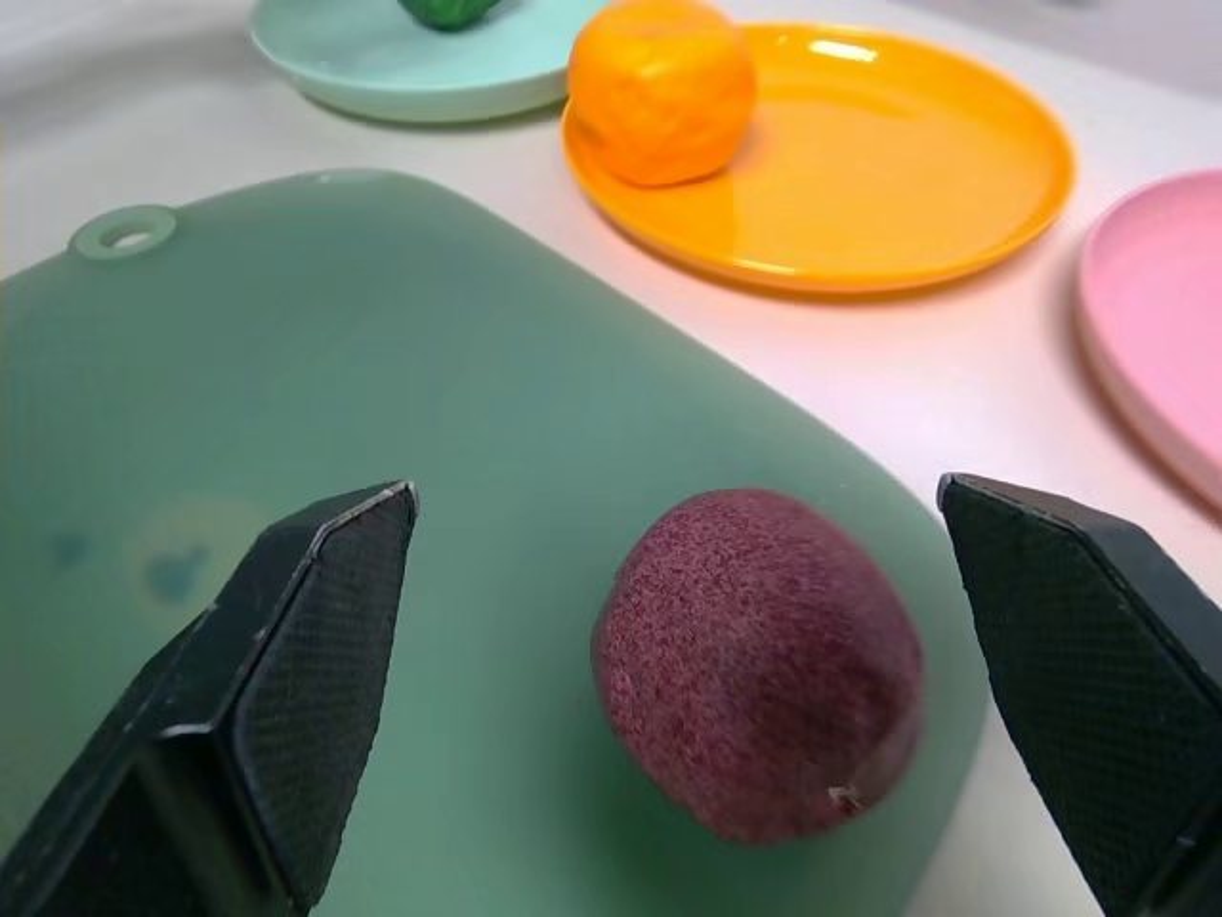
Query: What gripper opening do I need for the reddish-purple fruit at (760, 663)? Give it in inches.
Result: 2.3 inches
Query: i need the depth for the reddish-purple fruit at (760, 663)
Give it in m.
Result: 0.120 meters
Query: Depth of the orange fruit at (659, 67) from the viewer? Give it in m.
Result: 0.266 meters
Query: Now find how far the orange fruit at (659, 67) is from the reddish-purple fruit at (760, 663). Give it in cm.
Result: 22.5 centimeters
